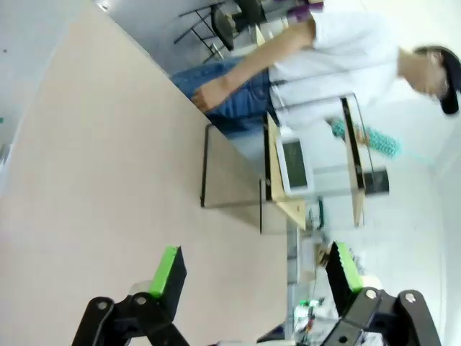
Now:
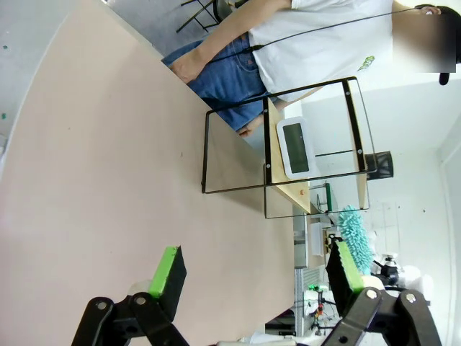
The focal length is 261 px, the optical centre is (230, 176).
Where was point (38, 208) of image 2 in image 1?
[41, 217]
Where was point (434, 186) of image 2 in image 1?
[427, 203]
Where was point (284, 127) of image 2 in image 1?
[284, 145]
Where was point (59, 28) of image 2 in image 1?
[68, 34]
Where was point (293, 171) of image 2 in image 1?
[291, 189]
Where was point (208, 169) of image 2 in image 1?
[207, 183]
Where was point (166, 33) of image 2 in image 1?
[163, 44]
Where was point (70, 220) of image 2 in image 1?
[72, 231]
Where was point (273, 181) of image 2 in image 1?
[273, 198]
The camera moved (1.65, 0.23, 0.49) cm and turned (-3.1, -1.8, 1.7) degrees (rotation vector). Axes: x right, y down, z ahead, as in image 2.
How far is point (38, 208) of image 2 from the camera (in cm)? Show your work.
Same point in image 1: (41, 217)
Lens distortion: too large to triangulate
Depth by eye ≈ 24.3 cm
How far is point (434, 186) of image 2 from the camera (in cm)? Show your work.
Same point in image 1: (427, 203)
Lens distortion: too large to triangulate
Depth by eye ≈ 295.4 cm
